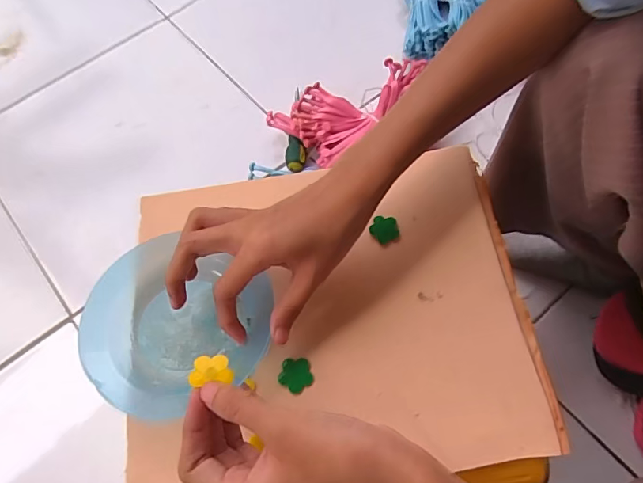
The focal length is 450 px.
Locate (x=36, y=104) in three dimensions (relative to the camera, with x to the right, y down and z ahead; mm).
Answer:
(-454, -218, 711)

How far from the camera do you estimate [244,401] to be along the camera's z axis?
0.229 metres

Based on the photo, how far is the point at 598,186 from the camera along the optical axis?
11.92 inches

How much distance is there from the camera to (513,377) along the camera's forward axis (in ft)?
0.993

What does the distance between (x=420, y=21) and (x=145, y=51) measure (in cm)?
45.2

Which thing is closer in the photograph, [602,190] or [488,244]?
[602,190]

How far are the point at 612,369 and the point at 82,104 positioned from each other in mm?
805

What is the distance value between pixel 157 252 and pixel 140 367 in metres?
0.082

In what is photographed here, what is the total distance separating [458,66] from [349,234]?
0.425 feet

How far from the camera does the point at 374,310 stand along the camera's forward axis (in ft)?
1.079

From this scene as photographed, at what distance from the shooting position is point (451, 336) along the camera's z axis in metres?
0.318

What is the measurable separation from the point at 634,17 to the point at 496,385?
241mm

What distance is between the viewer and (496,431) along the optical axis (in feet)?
0.945

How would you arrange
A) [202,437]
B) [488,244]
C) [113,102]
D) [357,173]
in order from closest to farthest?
[202,437] < [357,173] < [488,244] < [113,102]

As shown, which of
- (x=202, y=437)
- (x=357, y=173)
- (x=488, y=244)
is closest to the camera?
(x=202, y=437)

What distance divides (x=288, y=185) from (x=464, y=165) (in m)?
0.145

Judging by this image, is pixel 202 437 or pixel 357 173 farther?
pixel 357 173

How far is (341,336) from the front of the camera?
0.322m

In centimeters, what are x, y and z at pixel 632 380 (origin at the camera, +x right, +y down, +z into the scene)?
(33.0, 14.7, 47.3)

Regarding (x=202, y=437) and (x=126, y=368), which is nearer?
(x=202, y=437)

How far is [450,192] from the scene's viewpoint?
1.175 ft

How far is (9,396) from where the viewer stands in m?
0.576

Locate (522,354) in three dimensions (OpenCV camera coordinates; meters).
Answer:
(0.139, 0.078, 0.309)
